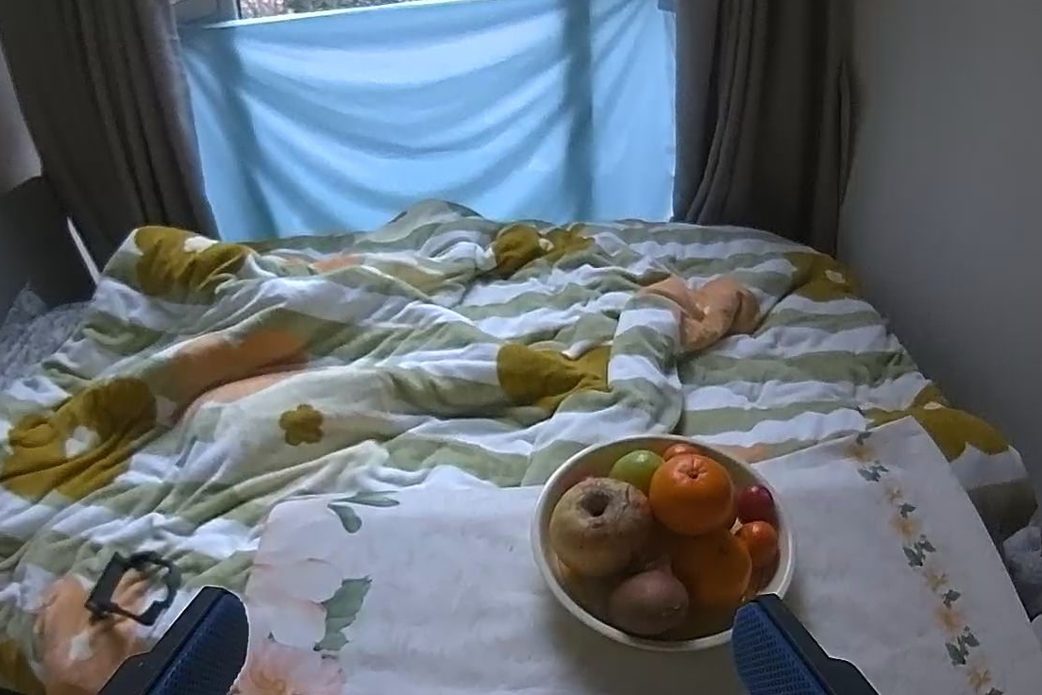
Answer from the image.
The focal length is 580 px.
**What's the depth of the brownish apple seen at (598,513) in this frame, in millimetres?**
394 millimetres.

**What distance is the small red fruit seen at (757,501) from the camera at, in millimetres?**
412 millimetres.

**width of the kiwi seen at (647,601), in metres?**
0.05 metres.

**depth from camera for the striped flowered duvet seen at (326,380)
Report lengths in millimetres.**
860 millimetres.

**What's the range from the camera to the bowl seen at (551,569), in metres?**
0.40 metres.

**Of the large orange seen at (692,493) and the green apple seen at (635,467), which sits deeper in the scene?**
The green apple.

